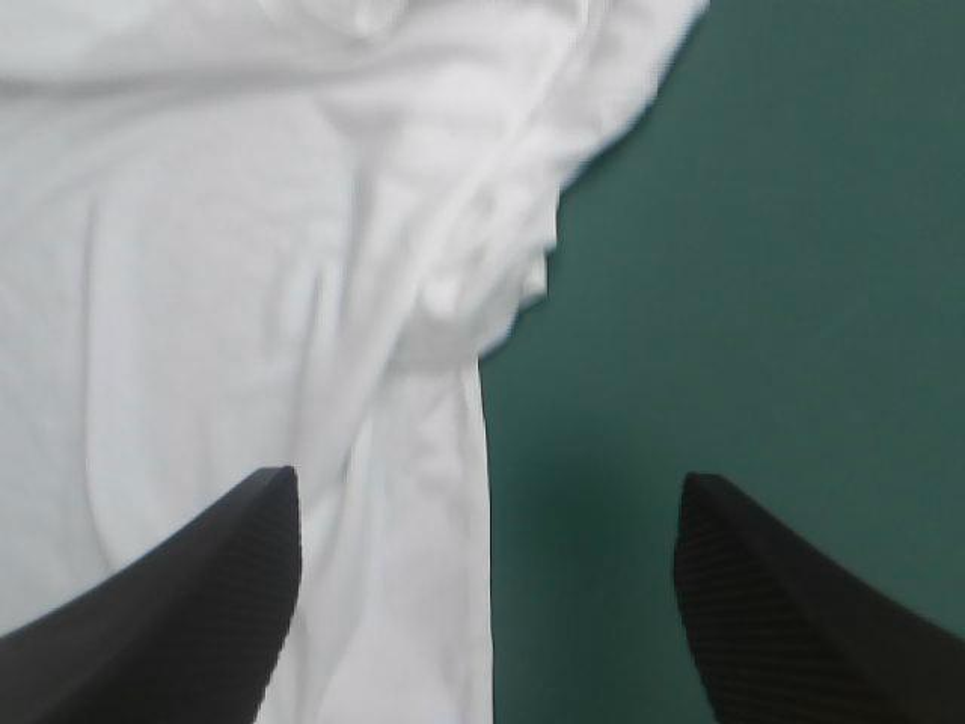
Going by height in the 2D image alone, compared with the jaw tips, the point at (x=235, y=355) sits higher.
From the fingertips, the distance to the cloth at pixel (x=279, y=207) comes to 12 in.
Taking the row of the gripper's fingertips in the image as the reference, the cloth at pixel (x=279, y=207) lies above it.
